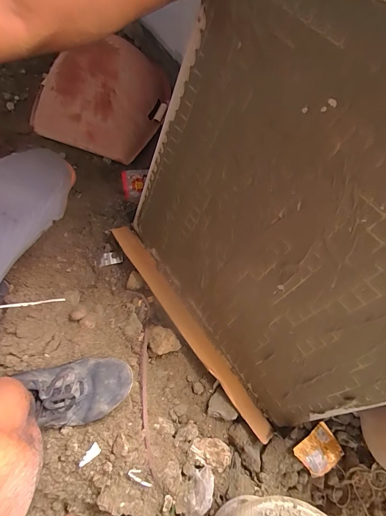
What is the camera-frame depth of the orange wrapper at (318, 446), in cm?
54.1
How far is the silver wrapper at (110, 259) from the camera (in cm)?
73.4
